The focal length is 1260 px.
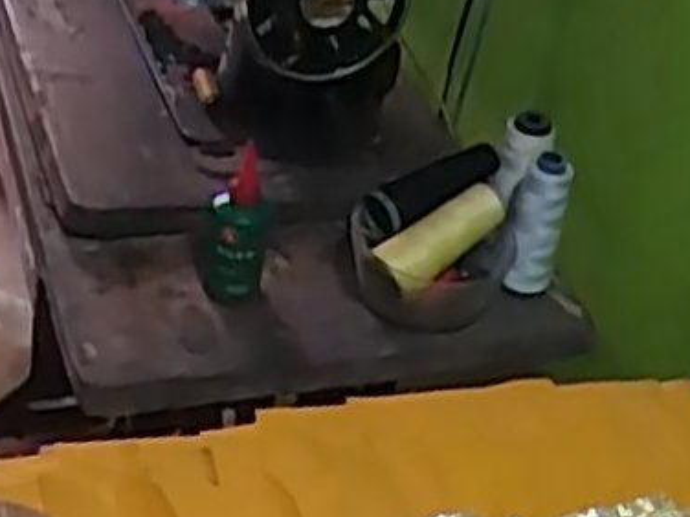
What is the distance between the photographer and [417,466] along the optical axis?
2.600 feet

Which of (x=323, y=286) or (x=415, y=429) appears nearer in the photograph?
(x=415, y=429)

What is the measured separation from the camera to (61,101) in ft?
3.645

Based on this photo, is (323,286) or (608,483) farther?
(323,286)

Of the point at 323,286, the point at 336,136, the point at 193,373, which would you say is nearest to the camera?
the point at 193,373

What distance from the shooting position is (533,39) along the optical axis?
3.786 ft

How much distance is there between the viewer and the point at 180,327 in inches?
35.45

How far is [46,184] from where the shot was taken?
98.9cm

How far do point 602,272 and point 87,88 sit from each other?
1.540 feet

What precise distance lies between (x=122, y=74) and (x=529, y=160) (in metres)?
0.411

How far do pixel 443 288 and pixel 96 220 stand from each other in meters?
0.268

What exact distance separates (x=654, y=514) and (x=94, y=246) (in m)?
0.457

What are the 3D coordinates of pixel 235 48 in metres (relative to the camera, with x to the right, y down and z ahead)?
(-0.095, -0.182, 1.089)

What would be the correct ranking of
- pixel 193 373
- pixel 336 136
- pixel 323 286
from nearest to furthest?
pixel 193 373
pixel 323 286
pixel 336 136

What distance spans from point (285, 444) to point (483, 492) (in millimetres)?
129

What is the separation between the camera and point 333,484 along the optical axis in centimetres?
76.5

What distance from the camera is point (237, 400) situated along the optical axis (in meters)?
0.866

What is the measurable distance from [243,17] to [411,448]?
395 millimetres

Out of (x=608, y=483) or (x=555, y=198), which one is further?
(x=555, y=198)

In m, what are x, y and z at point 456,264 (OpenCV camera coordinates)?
(0.084, 0.005, 0.951)

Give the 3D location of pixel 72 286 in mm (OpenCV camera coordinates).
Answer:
(-195, 20, 921)

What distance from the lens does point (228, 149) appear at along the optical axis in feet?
3.449

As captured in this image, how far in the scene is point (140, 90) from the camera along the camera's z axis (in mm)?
1148
